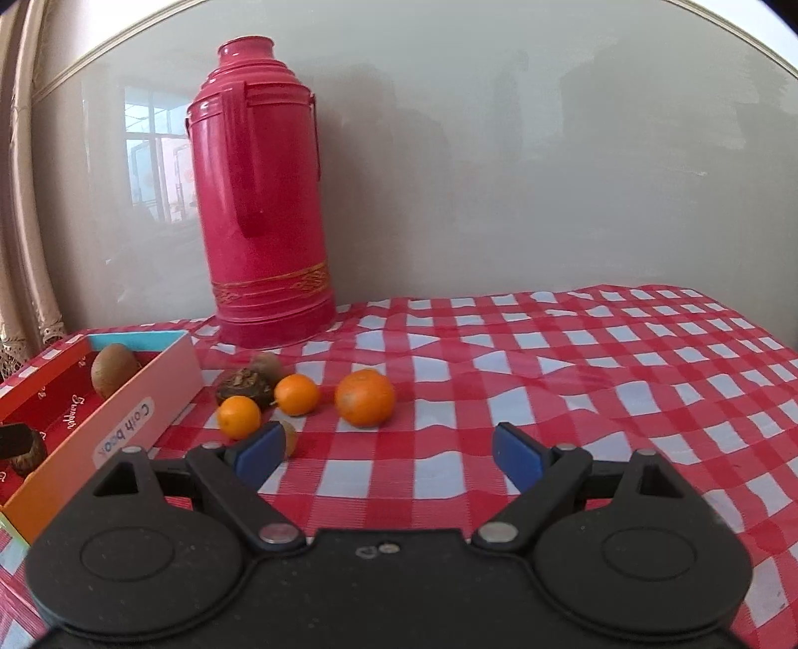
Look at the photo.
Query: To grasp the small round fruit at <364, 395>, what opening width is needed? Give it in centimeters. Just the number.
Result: 4.0
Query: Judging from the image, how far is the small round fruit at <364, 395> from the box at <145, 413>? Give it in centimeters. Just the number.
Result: 16.9
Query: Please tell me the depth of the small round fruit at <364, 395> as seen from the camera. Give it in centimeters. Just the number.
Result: 24.4
